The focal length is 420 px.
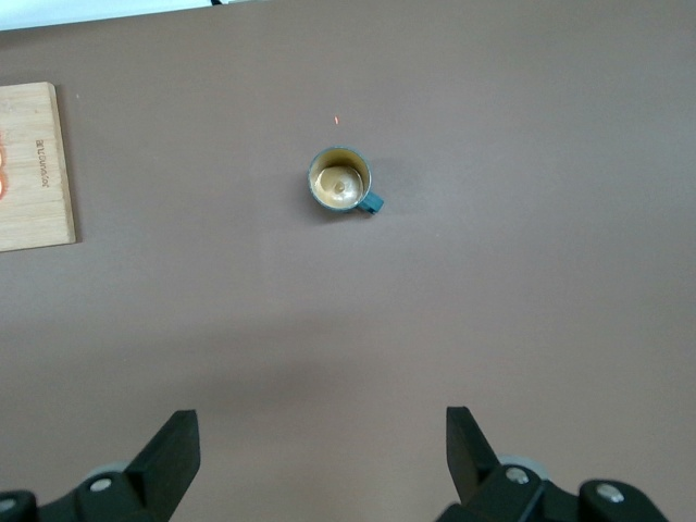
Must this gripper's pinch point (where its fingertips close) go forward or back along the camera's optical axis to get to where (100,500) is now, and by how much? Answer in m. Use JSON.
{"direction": "back", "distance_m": 0.066}

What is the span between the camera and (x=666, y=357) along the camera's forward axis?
64.8cm

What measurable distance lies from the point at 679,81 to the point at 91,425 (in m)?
1.045

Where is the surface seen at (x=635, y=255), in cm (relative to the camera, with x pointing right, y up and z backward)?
(44.0, 1.2, -64.4)

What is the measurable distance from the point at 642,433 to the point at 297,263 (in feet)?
1.959

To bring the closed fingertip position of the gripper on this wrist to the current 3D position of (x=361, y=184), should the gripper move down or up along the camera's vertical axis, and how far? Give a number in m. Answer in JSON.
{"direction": "up", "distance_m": 0.178}

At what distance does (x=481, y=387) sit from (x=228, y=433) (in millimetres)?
395

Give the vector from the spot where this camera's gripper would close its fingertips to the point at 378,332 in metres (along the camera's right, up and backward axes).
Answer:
(0.054, -0.046, -0.480)

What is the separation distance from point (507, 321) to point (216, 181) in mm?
492

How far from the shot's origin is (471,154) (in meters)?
0.639

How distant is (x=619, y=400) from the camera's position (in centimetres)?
64.8

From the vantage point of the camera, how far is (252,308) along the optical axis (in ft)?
2.104

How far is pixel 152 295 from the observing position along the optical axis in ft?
2.099

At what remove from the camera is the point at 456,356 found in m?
0.645

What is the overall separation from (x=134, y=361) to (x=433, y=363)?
0.459 m

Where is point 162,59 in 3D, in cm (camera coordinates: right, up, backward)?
(-28.5, 30.9, -63.3)

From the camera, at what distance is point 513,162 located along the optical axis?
0.640 metres

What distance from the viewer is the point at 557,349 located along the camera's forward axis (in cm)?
64.6

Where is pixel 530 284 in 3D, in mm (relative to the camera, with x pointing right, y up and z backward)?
(275, -33, -644)

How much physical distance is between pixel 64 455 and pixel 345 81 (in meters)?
0.718

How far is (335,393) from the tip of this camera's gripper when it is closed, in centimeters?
50.1

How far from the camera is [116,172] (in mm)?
636
